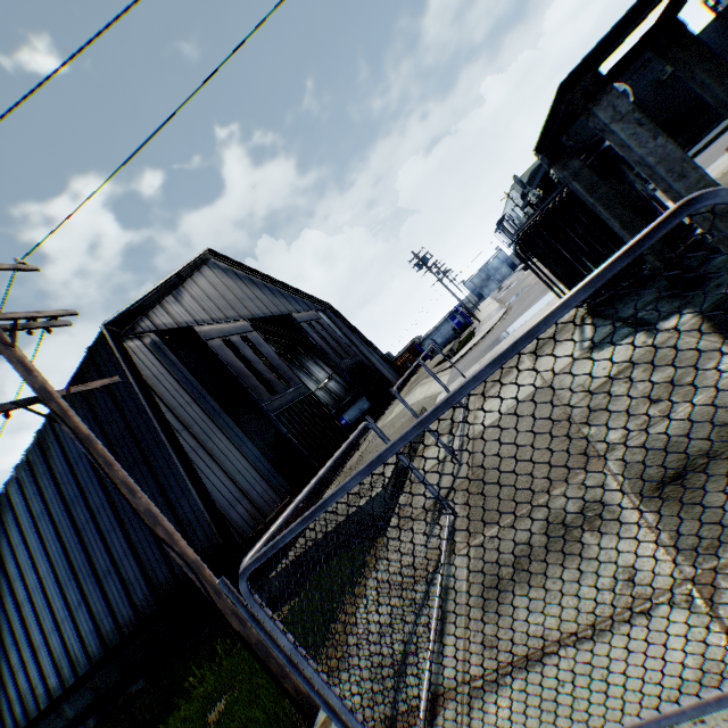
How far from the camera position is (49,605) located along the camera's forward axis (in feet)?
53.7

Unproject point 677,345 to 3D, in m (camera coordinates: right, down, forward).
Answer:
(4.43, -0.27, 5.14)

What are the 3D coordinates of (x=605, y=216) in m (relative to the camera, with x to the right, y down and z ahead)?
(4.27, -2.61, 6.44)

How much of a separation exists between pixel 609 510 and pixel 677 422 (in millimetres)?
1261

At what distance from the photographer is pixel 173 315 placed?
716 inches

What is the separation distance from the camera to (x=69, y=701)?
16078mm

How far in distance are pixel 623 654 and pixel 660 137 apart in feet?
17.4

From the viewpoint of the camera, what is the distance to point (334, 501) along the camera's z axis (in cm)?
226

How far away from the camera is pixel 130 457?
44.8ft

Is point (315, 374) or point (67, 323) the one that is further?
point (315, 374)

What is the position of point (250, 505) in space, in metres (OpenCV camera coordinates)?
(-4.26, 5.33, 13.70)

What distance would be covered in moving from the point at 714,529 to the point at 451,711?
102 inches

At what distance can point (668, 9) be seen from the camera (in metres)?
5.52

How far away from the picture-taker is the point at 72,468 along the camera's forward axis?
50.6 ft

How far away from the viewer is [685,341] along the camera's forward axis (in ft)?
16.6

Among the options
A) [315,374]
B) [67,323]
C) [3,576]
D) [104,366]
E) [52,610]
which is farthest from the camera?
[315,374]

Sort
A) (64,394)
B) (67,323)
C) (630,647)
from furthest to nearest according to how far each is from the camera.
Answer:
(67,323) > (64,394) > (630,647)

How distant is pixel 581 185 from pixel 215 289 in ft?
69.4

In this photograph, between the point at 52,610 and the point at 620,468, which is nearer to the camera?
the point at 620,468

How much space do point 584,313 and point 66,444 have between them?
2025cm

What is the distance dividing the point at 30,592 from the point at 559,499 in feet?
79.2

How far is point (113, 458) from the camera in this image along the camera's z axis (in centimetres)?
519

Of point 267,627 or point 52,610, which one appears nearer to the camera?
point 267,627
